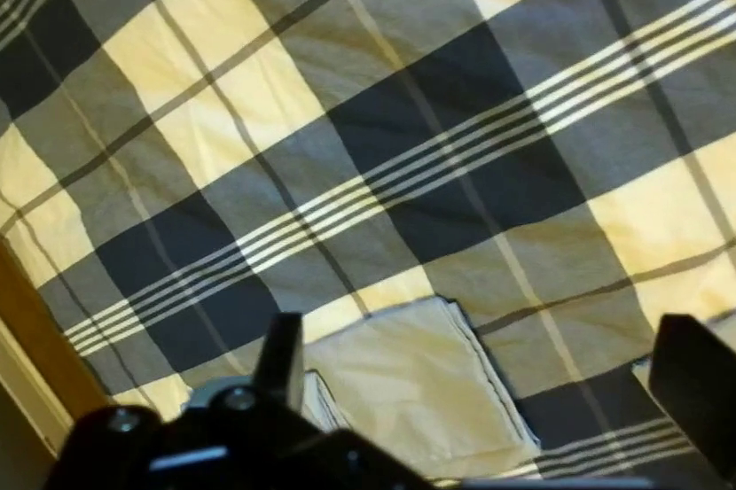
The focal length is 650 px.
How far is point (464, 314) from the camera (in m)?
0.591
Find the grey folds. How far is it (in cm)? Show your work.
Pixel: (410, 385)
Edges: (369, 317), (443, 477)
Apparent size = sqrt((443 - 369)^2 + (477 - 317)^2) = 176 px
Real size ≈ 18.6 cm
Depth = focal length * real size / apparent size = 650 * 18.6 / 176 = 68.7 cm
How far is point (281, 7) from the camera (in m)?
0.534
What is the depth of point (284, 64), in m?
0.554
